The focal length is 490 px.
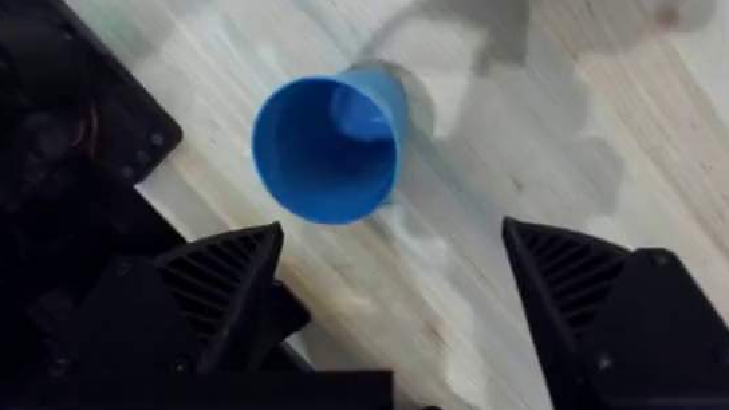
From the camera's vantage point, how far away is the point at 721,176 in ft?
0.98

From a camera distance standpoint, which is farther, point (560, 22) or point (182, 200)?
point (182, 200)

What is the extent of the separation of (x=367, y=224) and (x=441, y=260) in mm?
61

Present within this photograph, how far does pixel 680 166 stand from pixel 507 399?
22.5cm

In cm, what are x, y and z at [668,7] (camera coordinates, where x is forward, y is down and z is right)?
(26.8, -11.3, 17.3)

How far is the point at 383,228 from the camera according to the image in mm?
363

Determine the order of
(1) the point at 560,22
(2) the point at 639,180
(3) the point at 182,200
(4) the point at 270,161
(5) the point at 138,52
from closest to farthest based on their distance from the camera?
(4) the point at 270,161
(1) the point at 560,22
(2) the point at 639,180
(5) the point at 138,52
(3) the point at 182,200

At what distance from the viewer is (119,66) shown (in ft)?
1.16

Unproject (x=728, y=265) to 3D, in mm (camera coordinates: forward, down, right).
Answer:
(319, 41, 244)

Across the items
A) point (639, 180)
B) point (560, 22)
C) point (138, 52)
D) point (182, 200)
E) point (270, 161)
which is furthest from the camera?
point (182, 200)

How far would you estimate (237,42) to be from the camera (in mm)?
332

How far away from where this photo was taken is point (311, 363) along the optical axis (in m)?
0.43

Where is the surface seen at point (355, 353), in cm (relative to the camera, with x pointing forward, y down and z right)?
(41.5, 12.4, -0.7)

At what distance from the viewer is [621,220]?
32.3 cm

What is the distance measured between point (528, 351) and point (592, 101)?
197mm

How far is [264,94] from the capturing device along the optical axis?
0.34 metres

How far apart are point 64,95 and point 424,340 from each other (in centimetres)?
31.7

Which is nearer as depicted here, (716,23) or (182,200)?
(716,23)

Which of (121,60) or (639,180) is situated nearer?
(639,180)

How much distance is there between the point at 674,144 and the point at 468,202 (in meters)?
0.13

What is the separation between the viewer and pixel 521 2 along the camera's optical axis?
0.932ft

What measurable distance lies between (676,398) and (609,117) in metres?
0.23

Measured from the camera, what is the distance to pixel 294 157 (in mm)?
279
